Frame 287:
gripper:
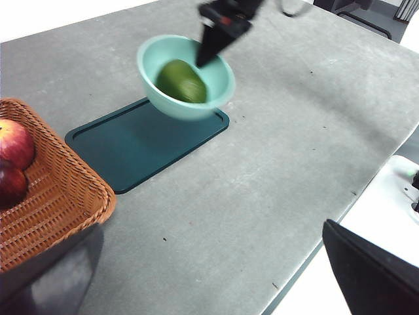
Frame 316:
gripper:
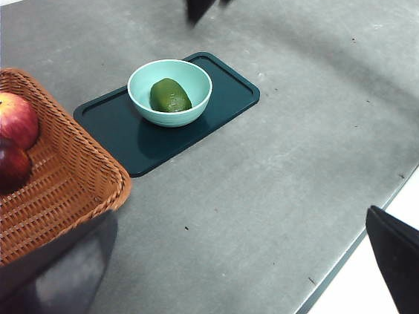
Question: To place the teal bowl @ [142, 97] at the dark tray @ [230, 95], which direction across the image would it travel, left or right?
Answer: right

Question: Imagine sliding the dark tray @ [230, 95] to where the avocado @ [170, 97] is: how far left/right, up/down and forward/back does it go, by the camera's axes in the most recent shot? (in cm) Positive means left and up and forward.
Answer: (8.5, -1.1, -7.4)

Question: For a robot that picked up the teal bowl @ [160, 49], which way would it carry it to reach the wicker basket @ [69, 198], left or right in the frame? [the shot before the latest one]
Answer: left

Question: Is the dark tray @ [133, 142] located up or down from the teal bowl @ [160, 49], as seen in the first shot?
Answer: down

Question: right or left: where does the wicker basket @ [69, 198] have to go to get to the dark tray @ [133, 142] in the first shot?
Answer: right

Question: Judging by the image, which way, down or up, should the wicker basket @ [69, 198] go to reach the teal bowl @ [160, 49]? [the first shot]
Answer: up

